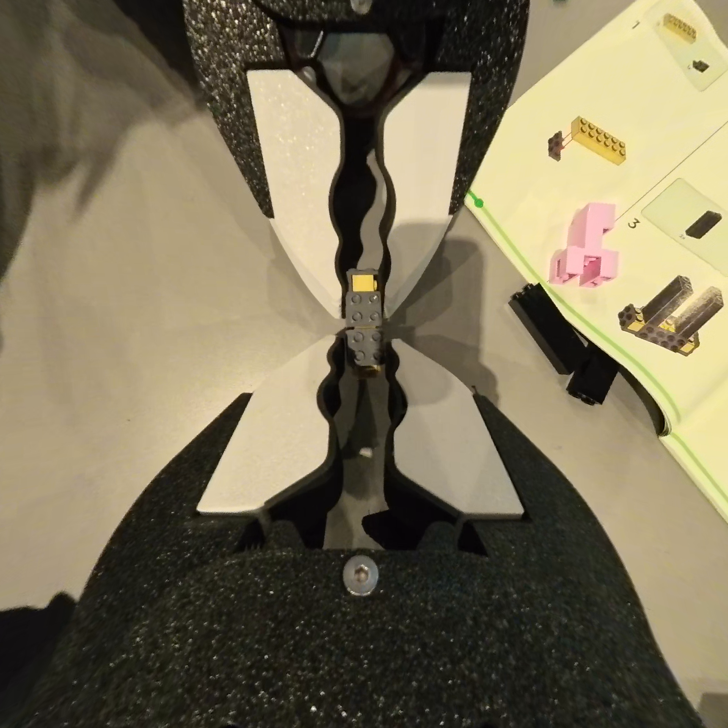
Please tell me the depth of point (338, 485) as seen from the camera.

Around 77 mm.

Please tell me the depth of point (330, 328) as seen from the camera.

Around 159 mm.

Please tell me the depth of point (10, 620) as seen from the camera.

Around 146 mm.

